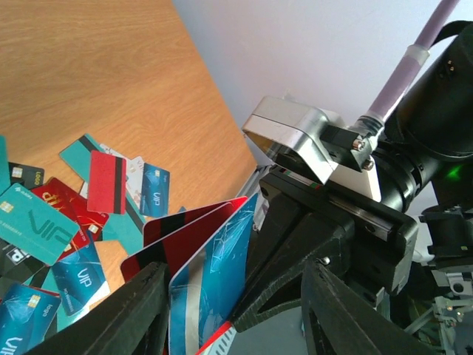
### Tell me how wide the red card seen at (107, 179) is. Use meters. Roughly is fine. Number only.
0.05

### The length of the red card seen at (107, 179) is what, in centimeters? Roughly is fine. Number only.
8

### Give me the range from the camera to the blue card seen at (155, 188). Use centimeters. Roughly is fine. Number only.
47

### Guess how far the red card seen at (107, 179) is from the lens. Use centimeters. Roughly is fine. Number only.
40

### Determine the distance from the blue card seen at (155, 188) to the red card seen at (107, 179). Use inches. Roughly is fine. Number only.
3

